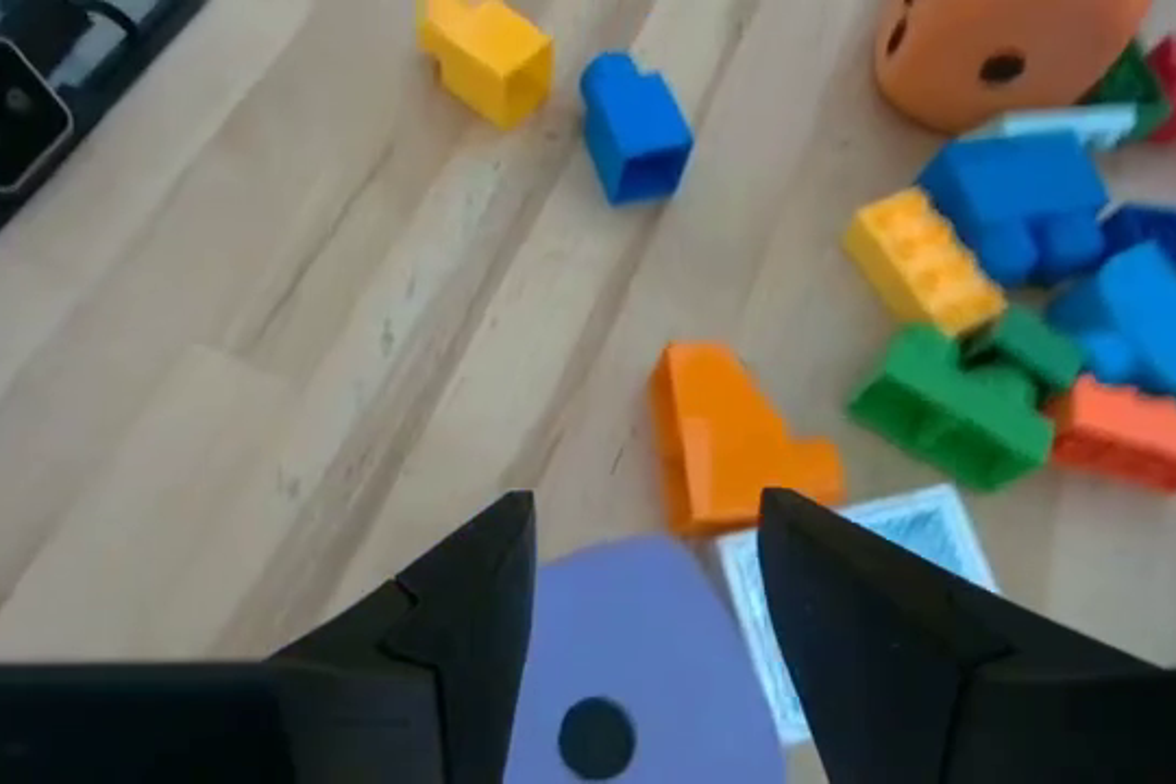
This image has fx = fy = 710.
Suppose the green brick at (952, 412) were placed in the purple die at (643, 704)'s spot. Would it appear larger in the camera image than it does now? Yes.
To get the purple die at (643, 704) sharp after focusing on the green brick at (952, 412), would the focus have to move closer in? Yes.
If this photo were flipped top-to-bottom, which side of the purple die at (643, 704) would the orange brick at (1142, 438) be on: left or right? Right.
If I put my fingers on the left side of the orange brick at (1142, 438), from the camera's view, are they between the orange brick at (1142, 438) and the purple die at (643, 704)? Yes.
